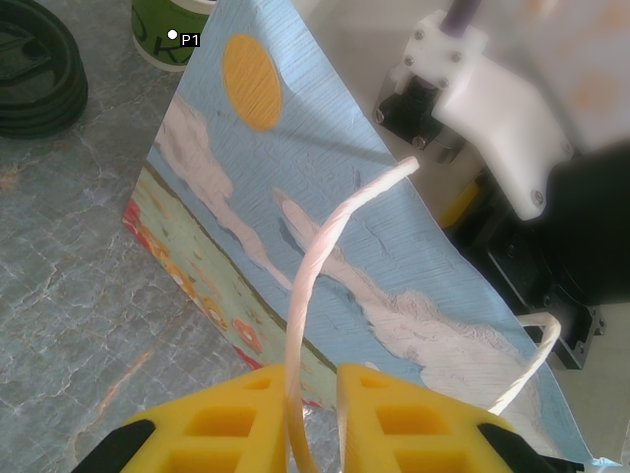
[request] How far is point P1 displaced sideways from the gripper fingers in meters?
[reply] 0.120 left
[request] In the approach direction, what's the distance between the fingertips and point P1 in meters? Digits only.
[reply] 0.291
